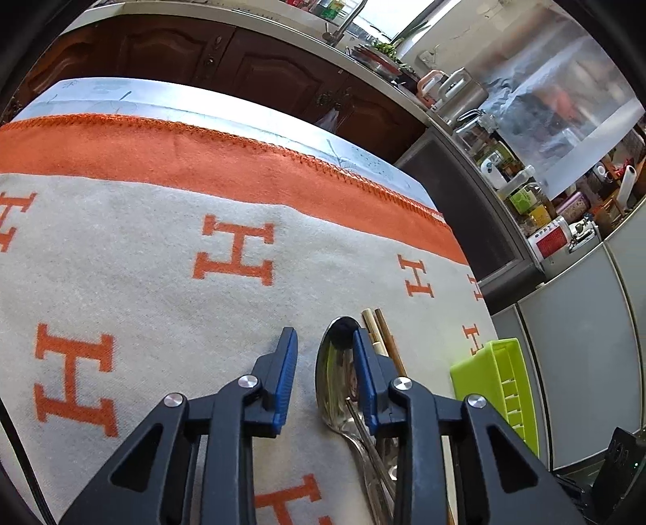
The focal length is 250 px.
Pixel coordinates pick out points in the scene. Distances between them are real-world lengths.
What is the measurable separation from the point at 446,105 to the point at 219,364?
1137 mm

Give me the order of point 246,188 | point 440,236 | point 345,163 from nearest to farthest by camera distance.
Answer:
1. point 246,188
2. point 345,163
3. point 440,236

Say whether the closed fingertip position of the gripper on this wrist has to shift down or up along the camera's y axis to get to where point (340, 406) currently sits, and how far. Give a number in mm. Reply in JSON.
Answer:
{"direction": "down", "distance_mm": 33}

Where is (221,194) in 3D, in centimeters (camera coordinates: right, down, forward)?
(-6.7, -5.4, 15.1)

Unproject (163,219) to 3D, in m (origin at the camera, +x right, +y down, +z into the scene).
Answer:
(-0.090, -0.031, 0.118)

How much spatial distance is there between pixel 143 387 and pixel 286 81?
2.481 ft

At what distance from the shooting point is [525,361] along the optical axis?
465mm

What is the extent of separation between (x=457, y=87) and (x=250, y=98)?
2.682 ft

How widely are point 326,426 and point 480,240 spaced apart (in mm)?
696

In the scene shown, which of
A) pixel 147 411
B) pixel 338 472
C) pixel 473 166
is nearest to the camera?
pixel 147 411

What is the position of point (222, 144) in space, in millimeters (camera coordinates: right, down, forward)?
(-83, -108, 176)

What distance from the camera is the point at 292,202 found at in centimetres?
18.4

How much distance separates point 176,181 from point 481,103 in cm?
117.5

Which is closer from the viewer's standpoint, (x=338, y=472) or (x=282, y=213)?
(x=338, y=472)

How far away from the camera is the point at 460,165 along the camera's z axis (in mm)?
649

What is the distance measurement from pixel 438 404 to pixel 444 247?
11.89 inches

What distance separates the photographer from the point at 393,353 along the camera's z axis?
0.159 meters

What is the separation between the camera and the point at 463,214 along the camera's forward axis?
654 millimetres

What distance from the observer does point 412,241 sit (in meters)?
0.269

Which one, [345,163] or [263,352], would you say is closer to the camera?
[263,352]

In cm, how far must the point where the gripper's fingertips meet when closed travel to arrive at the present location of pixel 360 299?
5.3

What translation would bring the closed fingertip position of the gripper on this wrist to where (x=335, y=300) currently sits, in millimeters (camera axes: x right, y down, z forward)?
(9, -18, 29)

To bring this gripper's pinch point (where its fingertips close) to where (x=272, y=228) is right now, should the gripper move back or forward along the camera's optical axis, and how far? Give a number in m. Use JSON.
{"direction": "forward", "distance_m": 0.029}

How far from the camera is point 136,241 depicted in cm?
10.3

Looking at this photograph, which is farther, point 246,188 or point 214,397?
point 246,188

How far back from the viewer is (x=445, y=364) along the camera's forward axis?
0.194m

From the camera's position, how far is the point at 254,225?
153 millimetres
